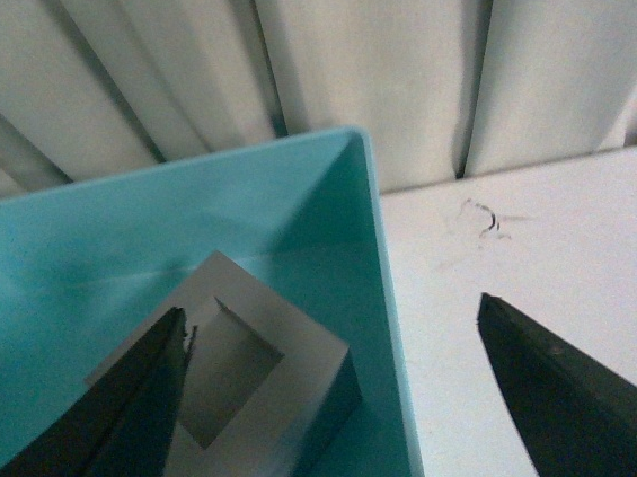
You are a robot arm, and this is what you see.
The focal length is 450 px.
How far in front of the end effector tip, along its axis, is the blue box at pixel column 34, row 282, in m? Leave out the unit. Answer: 0.217
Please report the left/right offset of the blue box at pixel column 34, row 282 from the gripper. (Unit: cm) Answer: 21.2 left
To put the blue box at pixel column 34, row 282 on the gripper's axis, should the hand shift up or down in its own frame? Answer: down
